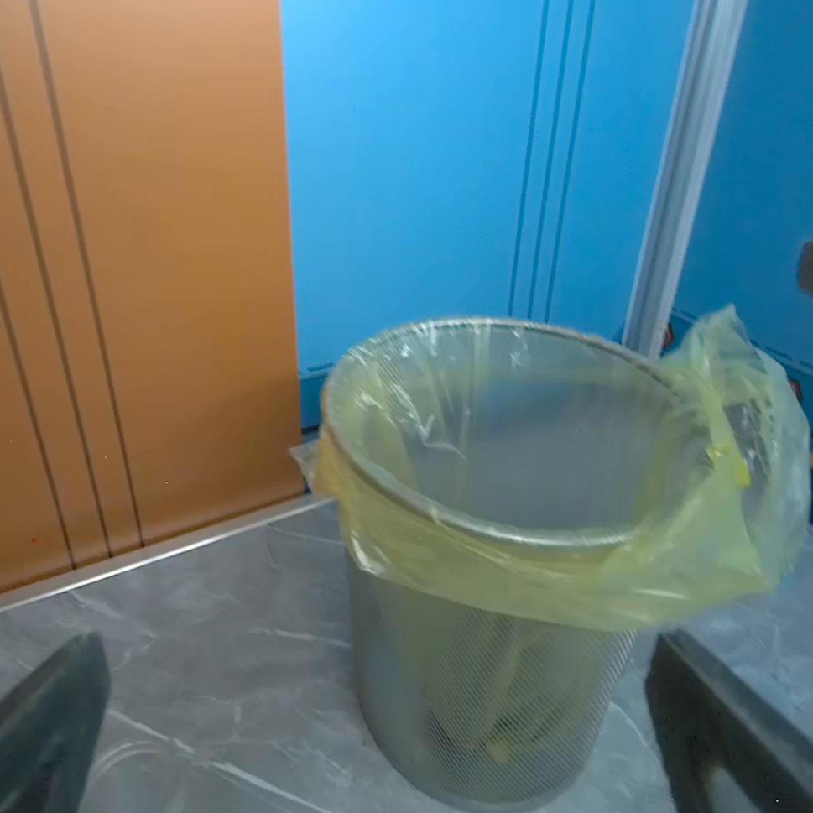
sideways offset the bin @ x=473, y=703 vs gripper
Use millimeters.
59 mm right
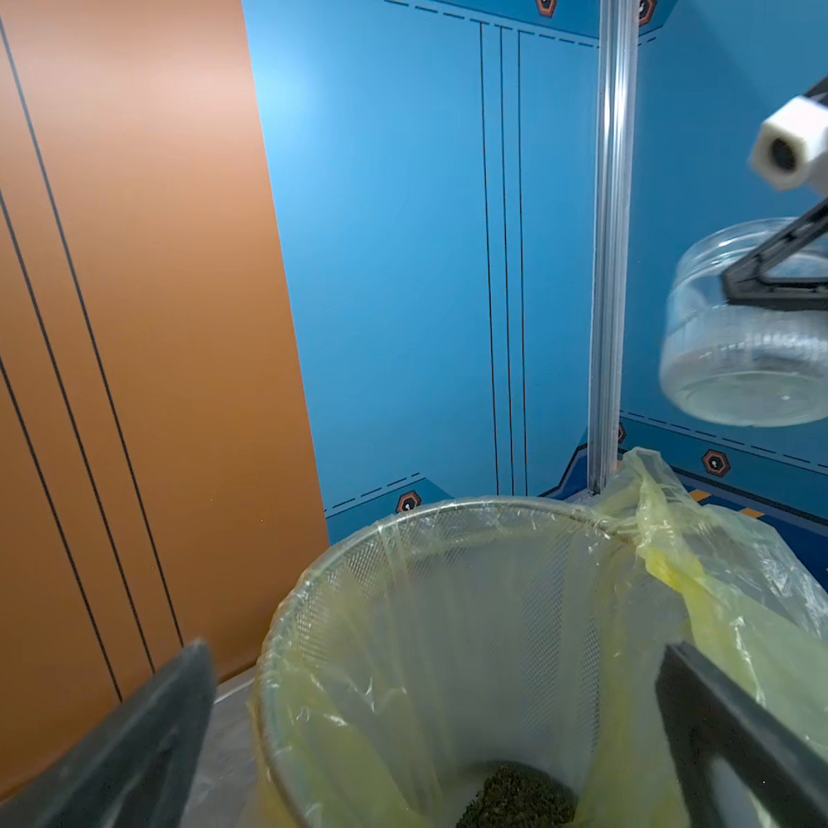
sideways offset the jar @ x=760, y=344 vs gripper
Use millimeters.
133 mm right
